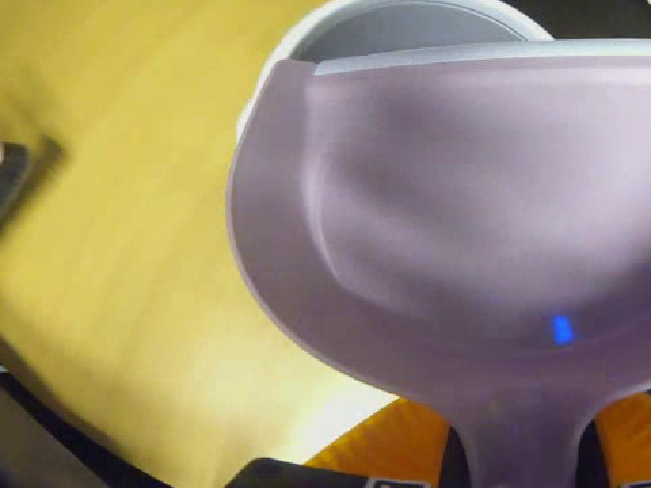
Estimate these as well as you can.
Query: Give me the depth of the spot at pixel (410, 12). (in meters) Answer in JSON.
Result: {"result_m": 0.288}
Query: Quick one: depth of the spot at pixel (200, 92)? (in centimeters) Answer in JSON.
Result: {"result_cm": 50.5}
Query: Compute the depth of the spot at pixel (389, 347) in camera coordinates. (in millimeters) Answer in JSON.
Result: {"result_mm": 154}
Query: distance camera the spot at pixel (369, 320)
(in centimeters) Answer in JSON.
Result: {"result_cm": 16.6}
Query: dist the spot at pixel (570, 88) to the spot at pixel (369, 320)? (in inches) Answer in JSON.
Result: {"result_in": 5.2}
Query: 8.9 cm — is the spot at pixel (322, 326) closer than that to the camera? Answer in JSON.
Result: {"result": false}
